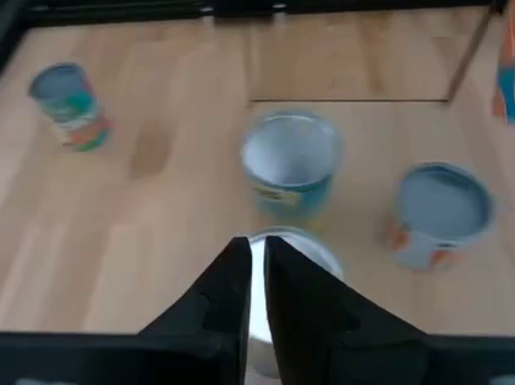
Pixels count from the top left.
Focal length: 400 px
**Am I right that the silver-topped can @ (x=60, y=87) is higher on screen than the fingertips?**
Yes.

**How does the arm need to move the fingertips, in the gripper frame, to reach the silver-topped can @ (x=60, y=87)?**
Left: 7 inches, up: 0 inches and forward: 14 inches.

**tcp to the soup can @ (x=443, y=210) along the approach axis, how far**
6 inches.

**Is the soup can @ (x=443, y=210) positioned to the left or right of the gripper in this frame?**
Right.

